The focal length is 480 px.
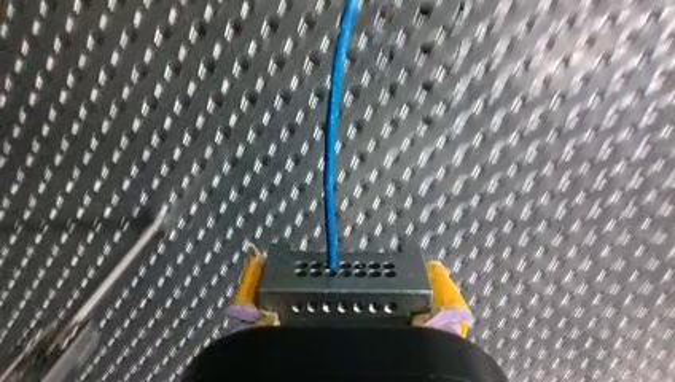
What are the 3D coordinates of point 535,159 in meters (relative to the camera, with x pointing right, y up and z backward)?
(0.112, 0.025, -0.275)

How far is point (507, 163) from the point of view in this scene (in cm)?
27.8

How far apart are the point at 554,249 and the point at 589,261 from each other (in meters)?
0.025

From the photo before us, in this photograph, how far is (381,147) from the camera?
0.281 metres

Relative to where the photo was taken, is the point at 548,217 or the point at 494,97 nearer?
the point at 494,97

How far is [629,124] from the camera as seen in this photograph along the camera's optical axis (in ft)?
0.854

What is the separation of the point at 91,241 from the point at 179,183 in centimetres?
8.6

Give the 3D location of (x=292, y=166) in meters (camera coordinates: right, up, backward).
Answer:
(-0.029, 0.023, -0.293)

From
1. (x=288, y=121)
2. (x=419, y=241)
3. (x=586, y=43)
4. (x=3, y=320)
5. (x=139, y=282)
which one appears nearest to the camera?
(x=586, y=43)

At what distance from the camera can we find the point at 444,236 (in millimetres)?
307

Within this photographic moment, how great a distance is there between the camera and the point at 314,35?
253 mm

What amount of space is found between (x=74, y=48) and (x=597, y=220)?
1.050 feet

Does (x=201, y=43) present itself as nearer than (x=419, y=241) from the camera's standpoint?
Yes

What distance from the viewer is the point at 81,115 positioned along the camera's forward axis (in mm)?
289

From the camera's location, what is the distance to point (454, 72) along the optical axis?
255mm

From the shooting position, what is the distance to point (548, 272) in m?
0.312

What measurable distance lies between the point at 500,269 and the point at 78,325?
24.7cm
